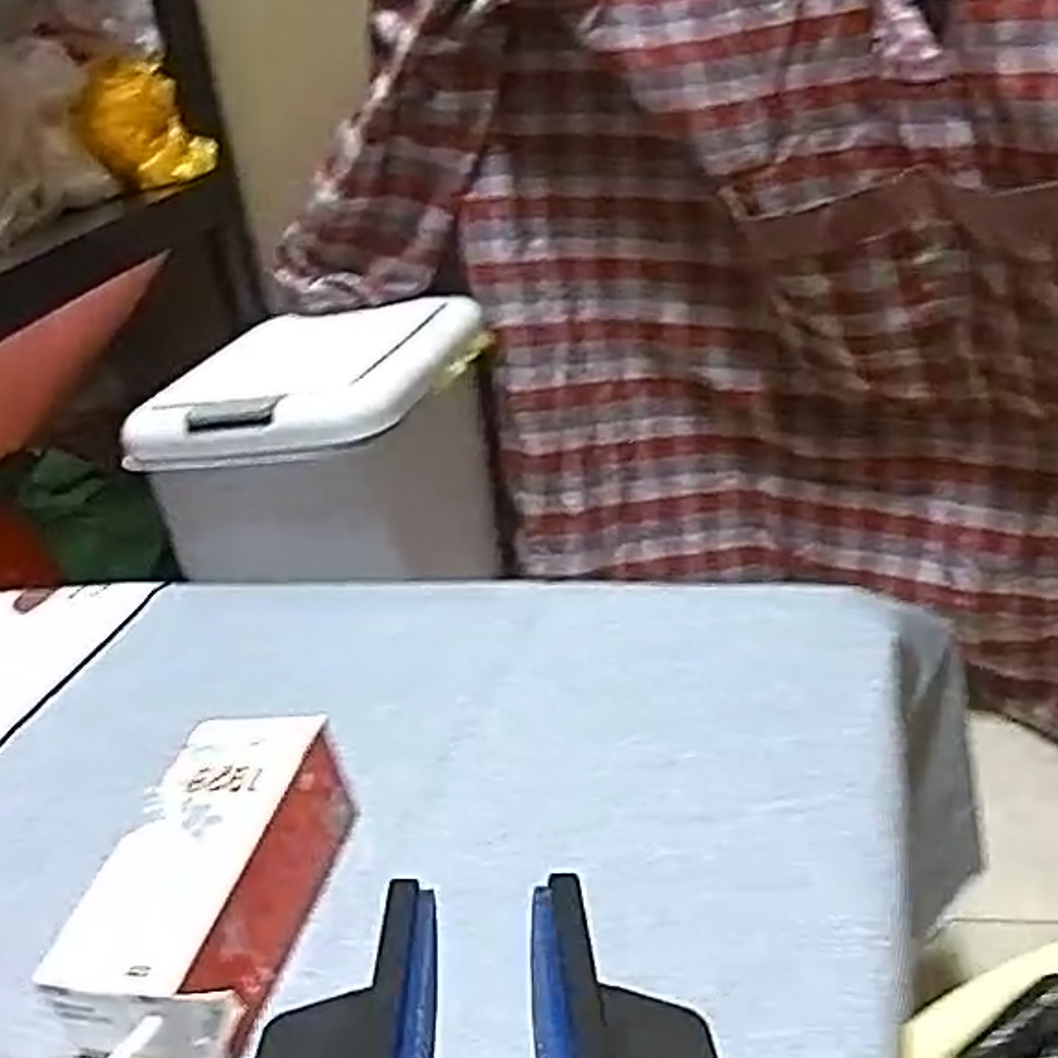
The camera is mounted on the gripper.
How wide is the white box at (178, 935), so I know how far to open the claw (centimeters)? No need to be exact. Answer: 6 centimeters
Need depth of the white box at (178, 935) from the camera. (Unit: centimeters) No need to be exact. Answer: 29 centimeters
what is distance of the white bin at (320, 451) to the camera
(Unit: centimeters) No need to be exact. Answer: 66 centimeters
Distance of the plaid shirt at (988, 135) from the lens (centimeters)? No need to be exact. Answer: 58 centimeters
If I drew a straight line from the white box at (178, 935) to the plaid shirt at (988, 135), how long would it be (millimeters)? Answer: 616 millimeters
